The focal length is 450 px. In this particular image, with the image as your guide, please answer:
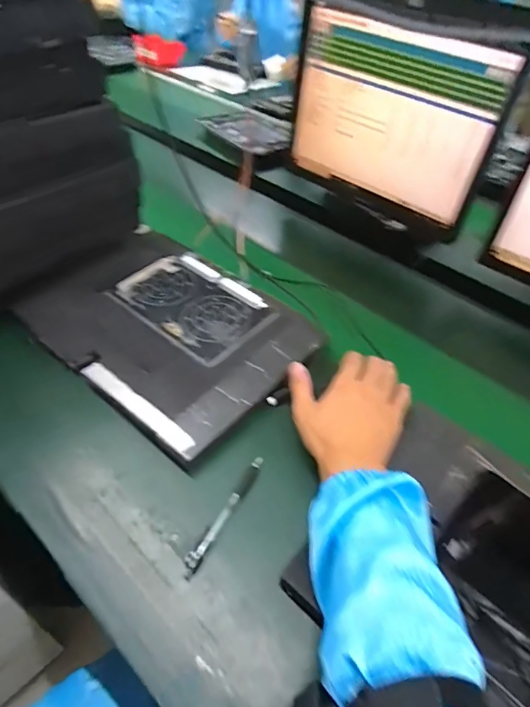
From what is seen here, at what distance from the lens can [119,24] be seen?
169.3 cm

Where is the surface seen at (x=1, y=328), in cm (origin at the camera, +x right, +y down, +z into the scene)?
(-35.3, -3.4, 60.3)

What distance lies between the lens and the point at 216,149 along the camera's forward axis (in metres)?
1.11

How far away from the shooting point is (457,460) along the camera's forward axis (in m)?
0.49

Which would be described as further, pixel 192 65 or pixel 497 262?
pixel 192 65

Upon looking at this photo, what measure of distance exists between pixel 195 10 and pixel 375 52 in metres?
1.42

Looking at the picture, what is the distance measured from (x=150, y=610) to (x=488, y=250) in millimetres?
673

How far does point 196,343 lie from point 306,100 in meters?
0.52

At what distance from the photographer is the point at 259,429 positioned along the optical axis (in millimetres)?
520

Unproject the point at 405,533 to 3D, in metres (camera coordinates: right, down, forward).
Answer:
(0.110, 0.141, 0.354)

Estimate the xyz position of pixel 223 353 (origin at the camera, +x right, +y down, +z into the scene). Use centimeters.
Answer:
(-5.3, 0.0, 56.5)

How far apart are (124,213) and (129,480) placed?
0.39 metres

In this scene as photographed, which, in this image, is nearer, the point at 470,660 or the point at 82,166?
the point at 470,660

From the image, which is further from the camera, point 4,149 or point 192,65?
point 192,65

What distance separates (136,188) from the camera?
2.136ft

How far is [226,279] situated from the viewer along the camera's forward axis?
650mm

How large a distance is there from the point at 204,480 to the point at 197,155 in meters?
0.79

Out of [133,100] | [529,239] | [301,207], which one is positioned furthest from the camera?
[133,100]

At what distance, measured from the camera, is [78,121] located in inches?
21.21

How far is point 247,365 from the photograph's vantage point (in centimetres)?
55.2

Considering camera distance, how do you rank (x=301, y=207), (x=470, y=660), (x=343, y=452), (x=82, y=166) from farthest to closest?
1. (x=301, y=207)
2. (x=82, y=166)
3. (x=343, y=452)
4. (x=470, y=660)

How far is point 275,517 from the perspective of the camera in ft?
1.46

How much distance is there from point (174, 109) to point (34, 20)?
1.09m
